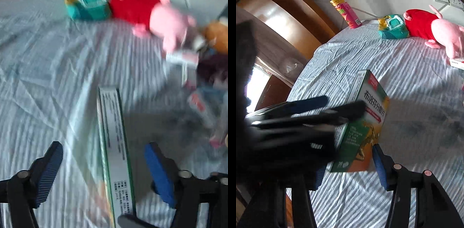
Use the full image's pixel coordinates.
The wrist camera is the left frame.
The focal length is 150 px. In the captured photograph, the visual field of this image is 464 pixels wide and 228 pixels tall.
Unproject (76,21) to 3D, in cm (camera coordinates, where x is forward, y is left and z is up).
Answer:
(27.8, 8.1, 20.3)

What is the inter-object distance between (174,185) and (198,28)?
16.91 inches

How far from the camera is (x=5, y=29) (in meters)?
0.231

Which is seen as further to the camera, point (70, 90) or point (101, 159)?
point (70, 90)

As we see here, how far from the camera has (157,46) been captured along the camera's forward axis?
0.302 meters

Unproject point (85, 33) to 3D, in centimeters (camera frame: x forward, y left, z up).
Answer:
(26.9, 5.5, 16.2)

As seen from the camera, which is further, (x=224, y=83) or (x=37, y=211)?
(x=224, y=83)

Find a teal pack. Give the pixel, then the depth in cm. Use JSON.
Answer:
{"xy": [89, 2], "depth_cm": 27.8}

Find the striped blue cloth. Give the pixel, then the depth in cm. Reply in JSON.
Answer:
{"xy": [4, 89], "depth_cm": 19.2}

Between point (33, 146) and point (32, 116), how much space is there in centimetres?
4.3

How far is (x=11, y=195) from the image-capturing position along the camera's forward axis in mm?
54

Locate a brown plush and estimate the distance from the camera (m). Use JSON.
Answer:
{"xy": [221, 36], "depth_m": 0.278}

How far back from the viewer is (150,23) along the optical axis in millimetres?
263

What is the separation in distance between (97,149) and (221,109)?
0.947 ft

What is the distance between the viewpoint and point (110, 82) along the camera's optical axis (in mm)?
239

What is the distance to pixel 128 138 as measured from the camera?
0.697 feet

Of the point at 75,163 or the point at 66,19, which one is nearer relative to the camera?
the point at 75,163

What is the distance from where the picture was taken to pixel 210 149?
0.240 m

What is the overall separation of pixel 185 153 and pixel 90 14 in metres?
0.323

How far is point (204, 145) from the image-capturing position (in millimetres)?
240
